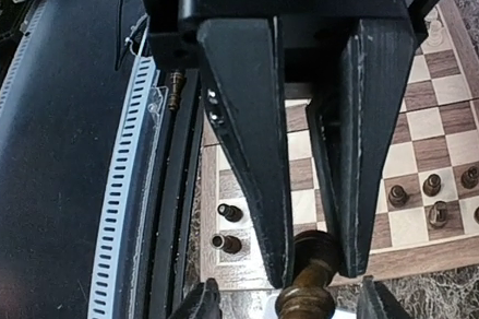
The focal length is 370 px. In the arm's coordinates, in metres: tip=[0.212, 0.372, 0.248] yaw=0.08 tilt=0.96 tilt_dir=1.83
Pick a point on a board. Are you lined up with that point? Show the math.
Board: pixel (446, 133)
Spot straight below the gripper: (289, 300)
Offset right in the image: about 0.092 m
Offset up in the image: about 0.130 m
Image right, in the arm's axes = (cos(yaw), sin(yaw)) = (cos(0.08), sin(0.08)) = (0.997, 0.080)
Image up, in the arm's axes = (-sin(yaw), cos(yaw)) = (-0.080, 0.997)
Move = offset right * image right + offset up * image up = 0.092 * (0.997, 0.080) + 0.130 * (-0.080, 0.997) = (0.081, 0.137) m
Goal = tip + move = (0.212, 0.372) + (0.081, 0.137) = (0.293, 0.509) m
Length of the move = sqrt(0.081^2 + 0.137^2) = 0.159 m
Lined up (within 0.02 m)? 0.159 >= 0.02, so no
